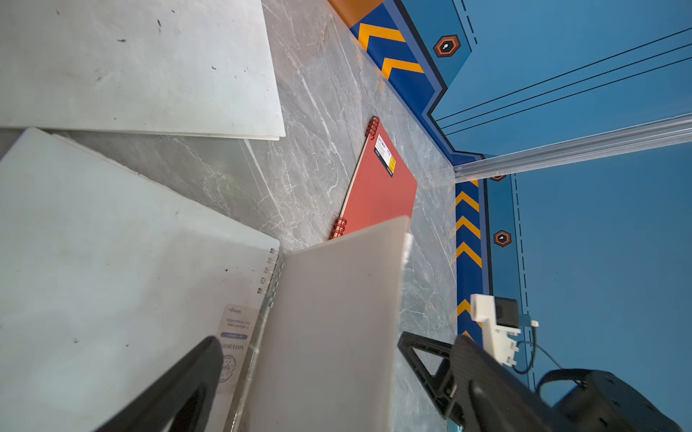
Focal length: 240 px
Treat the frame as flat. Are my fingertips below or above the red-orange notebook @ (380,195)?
The fingertips appear below the red-orange notebook @ (380,195) in the frame.
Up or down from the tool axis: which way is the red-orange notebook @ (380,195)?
Move the gripper down.
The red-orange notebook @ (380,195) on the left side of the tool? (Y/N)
N
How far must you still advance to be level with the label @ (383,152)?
378 millimeters.
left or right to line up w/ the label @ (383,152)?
Should be right.
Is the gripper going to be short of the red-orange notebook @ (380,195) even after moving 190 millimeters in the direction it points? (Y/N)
Y
